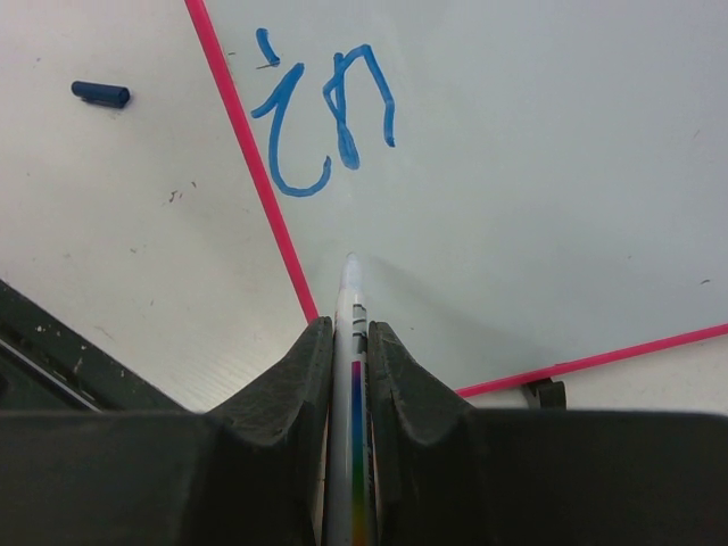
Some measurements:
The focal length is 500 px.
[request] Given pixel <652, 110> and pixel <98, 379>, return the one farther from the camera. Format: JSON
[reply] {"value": "pixel <98, 379>"}
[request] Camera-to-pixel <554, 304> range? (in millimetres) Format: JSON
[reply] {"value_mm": 239}
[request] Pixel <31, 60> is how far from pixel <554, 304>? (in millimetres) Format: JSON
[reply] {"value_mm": 406}
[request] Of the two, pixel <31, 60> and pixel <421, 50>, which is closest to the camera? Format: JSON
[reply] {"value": "pixel <421, 50>"}
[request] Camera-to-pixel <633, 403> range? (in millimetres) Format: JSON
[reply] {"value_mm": 267}
